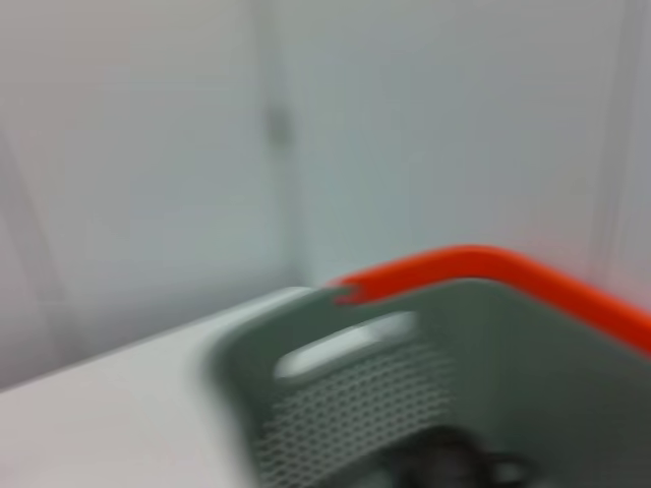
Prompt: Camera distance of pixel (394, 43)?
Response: Roughly 55.3 cm

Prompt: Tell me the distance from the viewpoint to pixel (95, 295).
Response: Roughly 73.5 cm

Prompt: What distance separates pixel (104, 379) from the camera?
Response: Roughly 65.9 cm

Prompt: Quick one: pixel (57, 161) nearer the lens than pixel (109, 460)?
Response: No

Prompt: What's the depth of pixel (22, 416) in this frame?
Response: Roughly 61.6 cm

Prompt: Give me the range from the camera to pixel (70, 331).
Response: Roughly 74.5 cm

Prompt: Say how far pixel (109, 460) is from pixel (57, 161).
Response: Roughly 30.8 cm

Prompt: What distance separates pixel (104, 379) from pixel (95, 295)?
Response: Roughly 12.0 cm

